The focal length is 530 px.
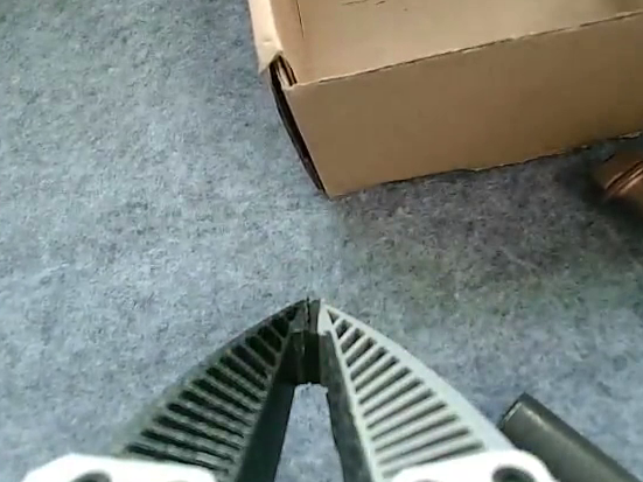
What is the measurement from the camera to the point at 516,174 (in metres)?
0.161

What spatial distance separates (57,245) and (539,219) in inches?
6.16

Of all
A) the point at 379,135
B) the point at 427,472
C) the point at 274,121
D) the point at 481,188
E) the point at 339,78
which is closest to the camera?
the point at 427,472

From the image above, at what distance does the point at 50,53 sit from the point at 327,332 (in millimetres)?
180

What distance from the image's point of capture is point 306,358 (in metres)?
0.118

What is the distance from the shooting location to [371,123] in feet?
0.429

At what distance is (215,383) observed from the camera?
95 millimetres

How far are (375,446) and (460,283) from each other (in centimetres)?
7.8

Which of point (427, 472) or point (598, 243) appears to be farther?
point (598, 243)

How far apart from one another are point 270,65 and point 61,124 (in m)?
0.122

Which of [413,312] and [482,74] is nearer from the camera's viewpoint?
[482,74]

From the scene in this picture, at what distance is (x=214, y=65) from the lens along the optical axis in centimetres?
20.0

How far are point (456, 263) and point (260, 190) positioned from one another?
68mm

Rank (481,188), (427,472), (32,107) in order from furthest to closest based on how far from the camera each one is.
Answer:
(32,107)
(481,188)
(427,472)

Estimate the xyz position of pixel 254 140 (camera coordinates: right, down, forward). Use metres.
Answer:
(-0.023, -0.035, 0.184)

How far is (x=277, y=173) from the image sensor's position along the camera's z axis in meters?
0.177

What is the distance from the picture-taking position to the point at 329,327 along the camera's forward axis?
4.53 inches

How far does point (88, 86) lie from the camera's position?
20.7 cm

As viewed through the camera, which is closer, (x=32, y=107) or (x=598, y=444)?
(x=598, y=444)

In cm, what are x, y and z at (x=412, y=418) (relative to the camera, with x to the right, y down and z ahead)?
(1.5, 3.0, 8.9)

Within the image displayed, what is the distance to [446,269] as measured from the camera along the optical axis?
154mm

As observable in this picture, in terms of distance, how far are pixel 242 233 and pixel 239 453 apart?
96 millimetres

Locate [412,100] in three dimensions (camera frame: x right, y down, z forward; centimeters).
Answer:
(2.2, -3.3, 12.4)
